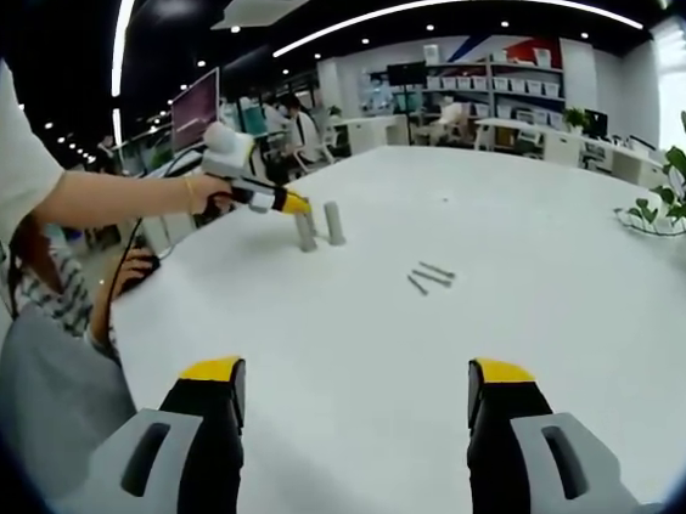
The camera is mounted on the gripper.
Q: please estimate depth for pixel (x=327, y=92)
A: 520.5 centimeters
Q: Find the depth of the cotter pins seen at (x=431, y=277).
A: 29.1 centimeters
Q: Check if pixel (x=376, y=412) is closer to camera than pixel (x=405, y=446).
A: No
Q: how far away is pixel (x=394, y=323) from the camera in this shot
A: 24.3 centimeters
